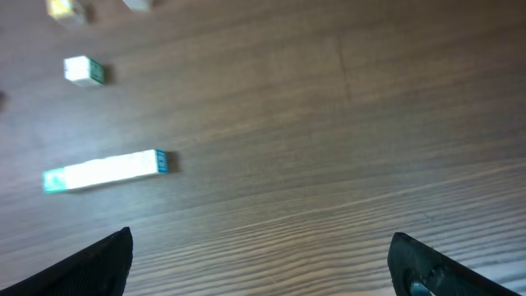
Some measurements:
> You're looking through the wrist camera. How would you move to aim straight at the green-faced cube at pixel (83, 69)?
Lining the jaws up with the green-faced cube at pixel (83, 69) requires a translation of 23.7 cm to the left and 2.0 cm up.
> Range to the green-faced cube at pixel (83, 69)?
The photo places the green-faced cube at pixel (83, 69) at a depth of 35.1 cm.
